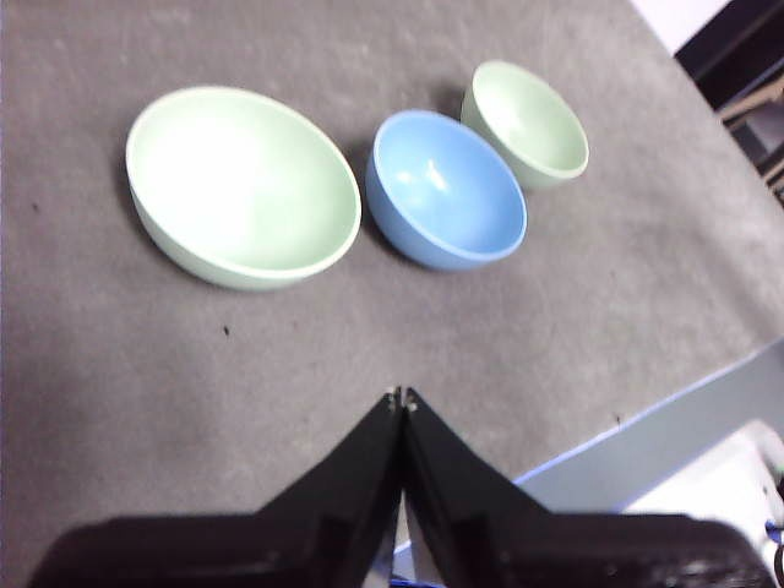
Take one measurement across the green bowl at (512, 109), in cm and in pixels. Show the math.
True size: about 13.6 cm
Edges: (475, 70), (574, 177)
Apparent size = sqrt((574 - 475)^2 + (177 - 70)^2) = 146 px
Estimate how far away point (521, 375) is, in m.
0.438
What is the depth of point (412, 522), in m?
0.109
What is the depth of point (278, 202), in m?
0.387
